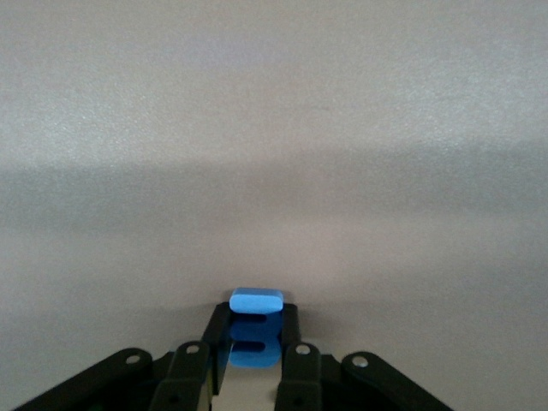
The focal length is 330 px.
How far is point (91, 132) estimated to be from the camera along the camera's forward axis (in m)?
0.146

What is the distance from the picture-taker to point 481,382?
0.159 meters

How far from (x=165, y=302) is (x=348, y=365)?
0.091m

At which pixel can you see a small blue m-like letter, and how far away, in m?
[257, 300], 0.147 m

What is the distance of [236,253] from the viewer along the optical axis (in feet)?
0.500

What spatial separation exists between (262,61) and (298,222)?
0.070 metres

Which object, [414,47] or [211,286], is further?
[211,286]

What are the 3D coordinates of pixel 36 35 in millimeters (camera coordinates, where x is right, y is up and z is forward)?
(-102, 73, 139)

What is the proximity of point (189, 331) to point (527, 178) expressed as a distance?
0.551ft

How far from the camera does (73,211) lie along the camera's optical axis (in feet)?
0.498

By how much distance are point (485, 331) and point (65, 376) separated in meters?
0.207

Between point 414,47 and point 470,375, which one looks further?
point 470,375

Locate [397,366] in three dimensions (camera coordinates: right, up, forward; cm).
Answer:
(5.8, -7.6, 15.9)

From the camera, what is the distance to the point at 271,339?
0.147 meters

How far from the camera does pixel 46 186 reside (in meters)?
0.150

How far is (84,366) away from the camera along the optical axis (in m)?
0.165

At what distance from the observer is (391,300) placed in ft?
0.503
